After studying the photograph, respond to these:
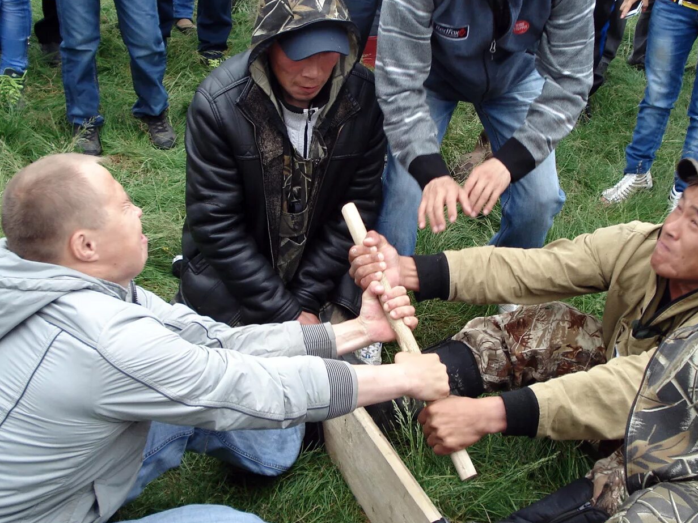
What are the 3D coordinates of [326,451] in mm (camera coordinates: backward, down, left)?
(-2936, 724, 86)

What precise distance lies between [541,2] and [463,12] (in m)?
0.31

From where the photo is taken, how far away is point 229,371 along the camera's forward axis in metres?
2.00

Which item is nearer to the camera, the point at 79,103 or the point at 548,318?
the point at 548,318

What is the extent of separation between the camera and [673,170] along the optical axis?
4.84m

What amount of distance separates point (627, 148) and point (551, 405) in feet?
9.20

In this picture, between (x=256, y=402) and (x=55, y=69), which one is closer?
(x=256, y=402)

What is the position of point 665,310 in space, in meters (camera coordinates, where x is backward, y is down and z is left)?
(-2.45, 0.16, -1.01)

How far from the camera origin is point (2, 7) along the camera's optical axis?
4.61 metres

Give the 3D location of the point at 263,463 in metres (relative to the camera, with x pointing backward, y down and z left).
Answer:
(-2.66, 0.70, 0.30)

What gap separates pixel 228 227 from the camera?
3.05 meters

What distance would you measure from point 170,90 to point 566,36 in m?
3.05

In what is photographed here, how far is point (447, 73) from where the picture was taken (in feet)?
10.5

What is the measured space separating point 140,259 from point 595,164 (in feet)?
11.8

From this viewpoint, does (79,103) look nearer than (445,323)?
No

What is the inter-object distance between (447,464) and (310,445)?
0.53 metres

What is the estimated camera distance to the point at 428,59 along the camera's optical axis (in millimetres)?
3024

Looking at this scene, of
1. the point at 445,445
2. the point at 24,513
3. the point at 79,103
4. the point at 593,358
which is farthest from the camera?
the point at 79,103

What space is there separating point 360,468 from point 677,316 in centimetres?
117

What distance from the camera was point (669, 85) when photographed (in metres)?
4.46

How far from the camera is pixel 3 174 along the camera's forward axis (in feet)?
13.4

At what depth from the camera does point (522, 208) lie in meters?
3.30

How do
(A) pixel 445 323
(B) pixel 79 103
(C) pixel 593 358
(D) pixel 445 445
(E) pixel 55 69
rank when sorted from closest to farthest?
(D) pixel 445 445 → (C) pixel 593 358 → (A) pixel 445 323 → (B) pixel 79 103 → (E) pixel 55 69
